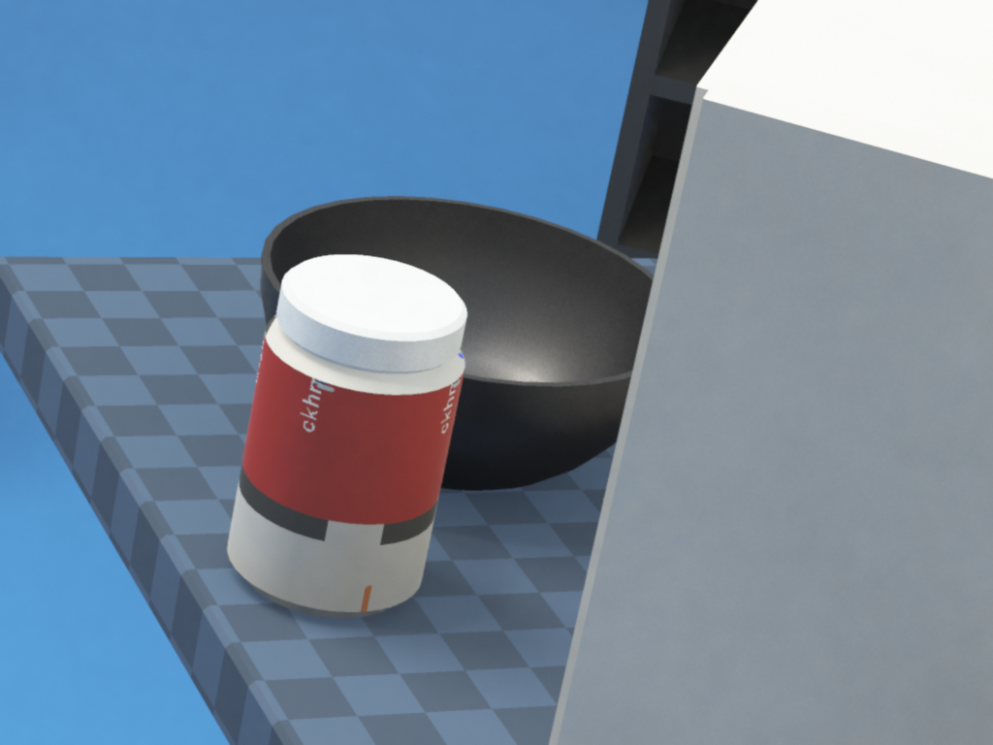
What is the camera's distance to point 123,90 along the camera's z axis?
3501 mm

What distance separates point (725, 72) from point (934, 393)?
0.322ft

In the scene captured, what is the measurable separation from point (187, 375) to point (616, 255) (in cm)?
16.6

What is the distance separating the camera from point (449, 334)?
1172mm

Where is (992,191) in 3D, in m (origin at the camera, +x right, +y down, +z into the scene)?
(0.123, -0.045, 0.901)

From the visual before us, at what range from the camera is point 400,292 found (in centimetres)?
118.9

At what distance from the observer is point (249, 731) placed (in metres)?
1.160

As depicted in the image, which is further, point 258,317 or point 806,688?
point 258,317

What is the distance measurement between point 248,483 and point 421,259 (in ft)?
0.665

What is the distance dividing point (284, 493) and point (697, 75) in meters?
1.759

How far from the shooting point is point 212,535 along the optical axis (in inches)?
48.88

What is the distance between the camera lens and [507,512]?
1.298 metres

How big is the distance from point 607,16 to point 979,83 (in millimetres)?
3010

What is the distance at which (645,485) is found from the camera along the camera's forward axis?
95.6 cm

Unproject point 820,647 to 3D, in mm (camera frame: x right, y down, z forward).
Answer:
(86, 73, 960)

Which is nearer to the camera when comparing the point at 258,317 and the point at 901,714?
the point at 901,714

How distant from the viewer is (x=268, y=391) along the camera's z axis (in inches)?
46.55

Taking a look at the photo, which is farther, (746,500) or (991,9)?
(991,9)

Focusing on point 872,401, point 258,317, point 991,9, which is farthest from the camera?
point 258,317

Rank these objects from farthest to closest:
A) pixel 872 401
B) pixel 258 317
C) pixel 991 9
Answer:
pixel 258 317 → pixel 991 9 → pixel 872 401

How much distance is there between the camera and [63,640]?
255.5 centimetres

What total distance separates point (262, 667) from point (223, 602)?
0.041 m

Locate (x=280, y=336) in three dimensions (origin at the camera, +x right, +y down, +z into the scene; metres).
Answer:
(-0.070, -0.012, 1.181)
